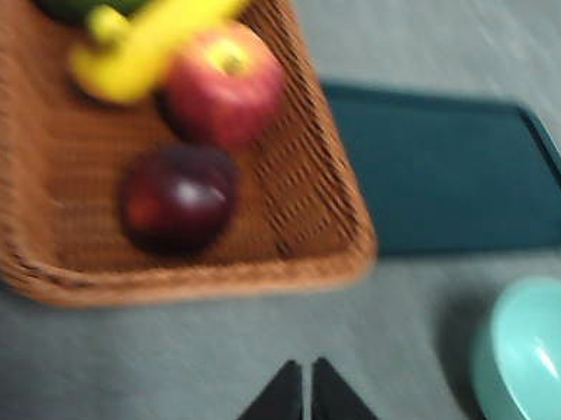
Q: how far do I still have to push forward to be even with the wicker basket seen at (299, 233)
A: Close to 26.3 cm.
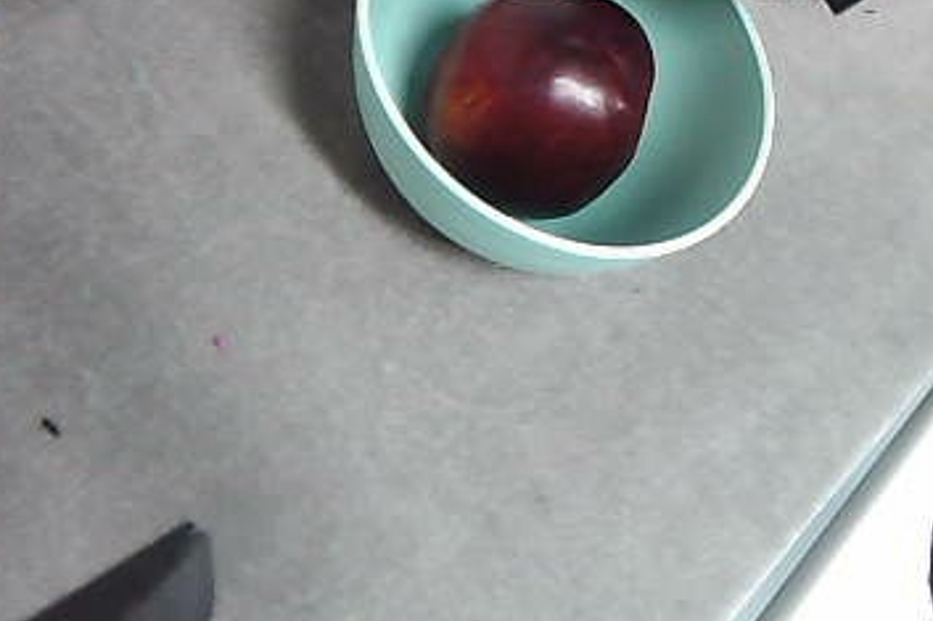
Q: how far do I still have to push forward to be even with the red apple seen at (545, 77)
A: Close to 20.3 cm.
